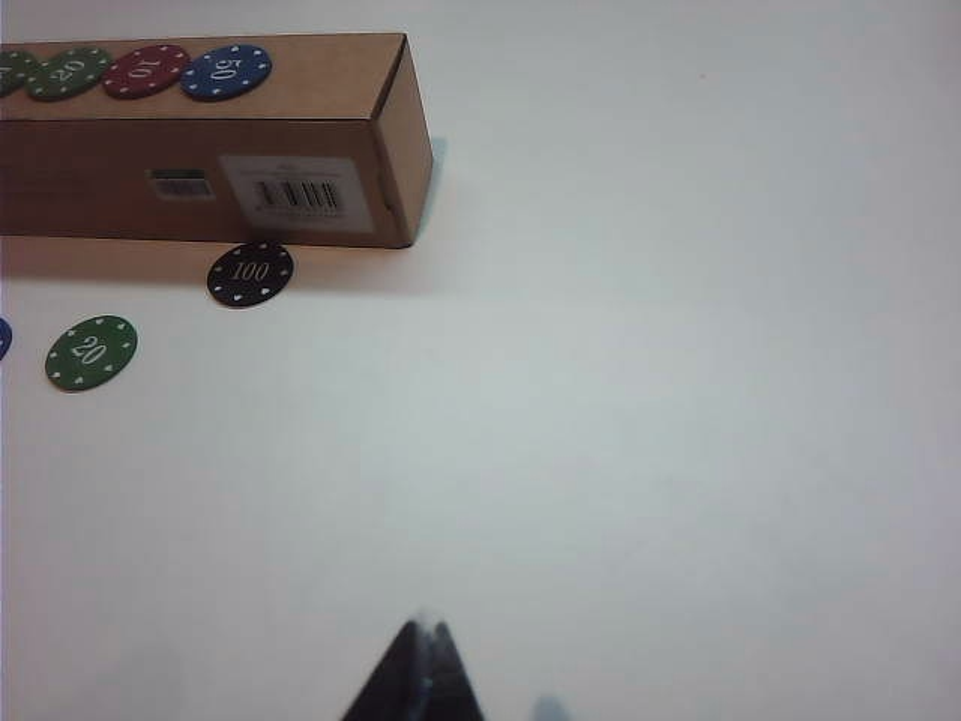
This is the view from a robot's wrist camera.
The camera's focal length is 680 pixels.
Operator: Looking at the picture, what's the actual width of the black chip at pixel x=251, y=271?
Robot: About 39 mm.
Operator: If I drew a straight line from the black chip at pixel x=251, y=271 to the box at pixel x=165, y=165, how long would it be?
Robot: About 56 mm.
